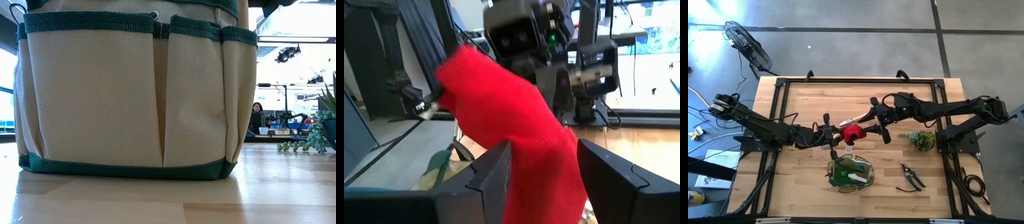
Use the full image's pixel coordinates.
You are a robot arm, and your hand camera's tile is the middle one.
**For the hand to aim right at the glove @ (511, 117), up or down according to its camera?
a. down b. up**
b

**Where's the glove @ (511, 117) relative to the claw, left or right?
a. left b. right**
a

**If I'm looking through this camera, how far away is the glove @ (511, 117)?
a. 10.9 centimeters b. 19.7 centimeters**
a

